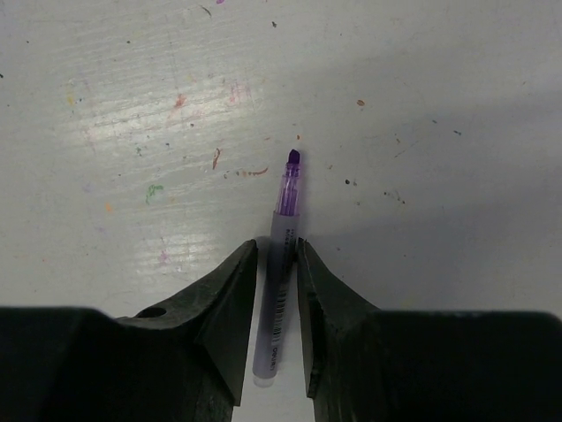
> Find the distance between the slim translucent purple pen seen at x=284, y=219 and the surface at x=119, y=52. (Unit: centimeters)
Around 9 cm
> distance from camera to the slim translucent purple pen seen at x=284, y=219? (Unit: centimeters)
Around 14 cm
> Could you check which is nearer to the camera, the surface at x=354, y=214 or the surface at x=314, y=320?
The surface at x=314, y=320
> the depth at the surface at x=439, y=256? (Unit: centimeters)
Around 15 cm
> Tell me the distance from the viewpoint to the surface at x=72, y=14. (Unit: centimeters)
Around 14 cm
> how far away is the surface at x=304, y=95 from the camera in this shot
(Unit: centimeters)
Around 14 cm
